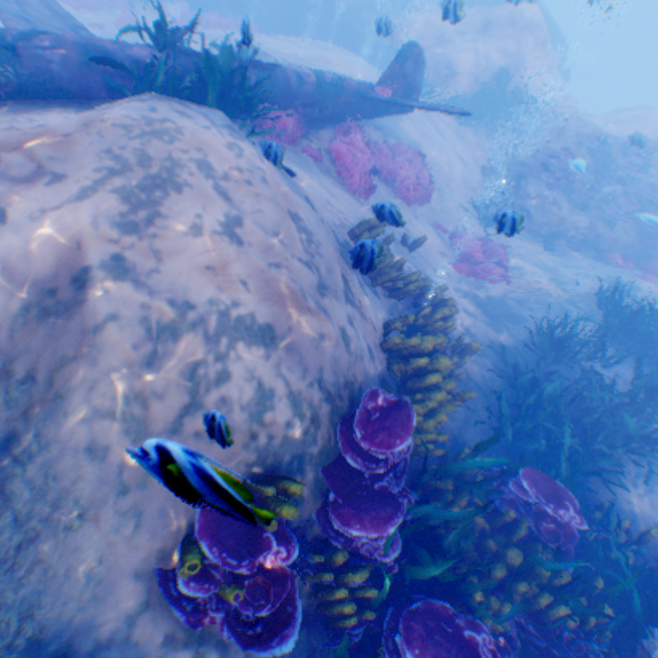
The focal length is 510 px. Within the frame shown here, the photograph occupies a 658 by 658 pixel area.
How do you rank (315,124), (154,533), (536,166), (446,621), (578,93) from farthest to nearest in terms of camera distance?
(578,93) > (536,166) > (315,124) > (446,621) > (154,533)

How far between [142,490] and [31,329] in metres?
1.73

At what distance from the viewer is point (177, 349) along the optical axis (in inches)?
191

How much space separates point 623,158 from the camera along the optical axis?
20.3m

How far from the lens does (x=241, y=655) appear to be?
5.14 m

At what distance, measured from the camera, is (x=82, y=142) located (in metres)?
5.18

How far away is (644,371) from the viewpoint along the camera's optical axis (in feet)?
39.1

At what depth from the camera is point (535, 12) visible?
72.1 feet

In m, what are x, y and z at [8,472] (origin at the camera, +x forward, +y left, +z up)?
(4.48, 2.69, -1.19)

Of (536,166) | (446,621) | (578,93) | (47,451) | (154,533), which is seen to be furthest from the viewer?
(578,93)

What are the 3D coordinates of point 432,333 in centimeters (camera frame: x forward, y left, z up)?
(931, -189, -3)

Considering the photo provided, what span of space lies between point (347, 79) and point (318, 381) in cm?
861

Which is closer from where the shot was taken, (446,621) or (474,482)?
(446,621)

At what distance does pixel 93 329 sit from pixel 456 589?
16.2 feet

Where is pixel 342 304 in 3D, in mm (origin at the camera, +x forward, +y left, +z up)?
(6557, -180, 345)

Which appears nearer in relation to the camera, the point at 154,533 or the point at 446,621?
the point at 154,533

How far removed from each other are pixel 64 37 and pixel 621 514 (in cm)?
1176

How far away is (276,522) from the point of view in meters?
4.75

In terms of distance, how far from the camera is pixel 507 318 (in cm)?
1234

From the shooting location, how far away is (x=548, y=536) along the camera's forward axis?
24.0ft

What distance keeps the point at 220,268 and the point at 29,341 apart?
1.80m

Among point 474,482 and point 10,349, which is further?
point 474,482

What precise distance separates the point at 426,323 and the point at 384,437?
3665mm
